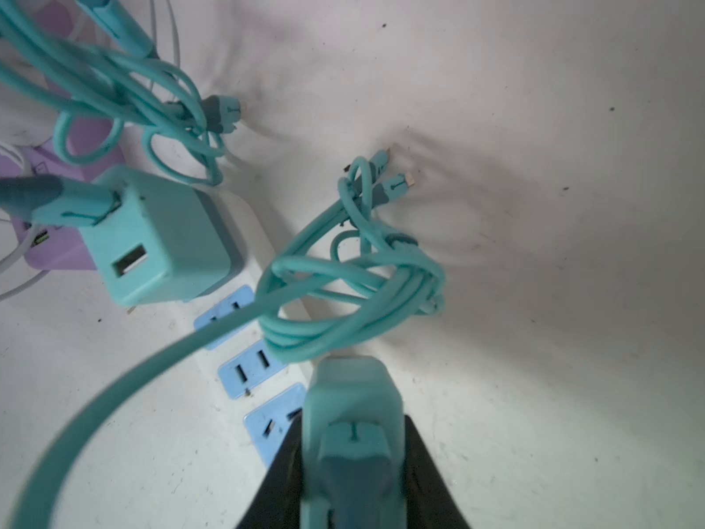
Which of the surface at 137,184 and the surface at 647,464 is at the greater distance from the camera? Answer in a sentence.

Seen from the camera, of the surface at 137,184 and the surface at 647,464 the further one is the surface at 647,464.

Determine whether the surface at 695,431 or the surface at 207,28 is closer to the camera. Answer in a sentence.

Looking at the surface at 695,431 and the surface at 207,28, what sits nearer the lens is the surface at 695,431.

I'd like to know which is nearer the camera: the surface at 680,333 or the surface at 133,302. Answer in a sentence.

Between the surface at 680,333 and the surface at 133,302, the one that comes first in depth is the surface at 133,302.

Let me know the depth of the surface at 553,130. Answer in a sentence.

Judging by eye, the surface at 553,130 is 5.7 in from the camera.

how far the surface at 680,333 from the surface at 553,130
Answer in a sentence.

The segment joining the surface at 680,333 and the surface at 553,130 has a length of 4.2 in.

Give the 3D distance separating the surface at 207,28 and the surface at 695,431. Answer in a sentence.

The estimated distance from the surface at 695,431 to the surface at 207,28 is 12.4 in.

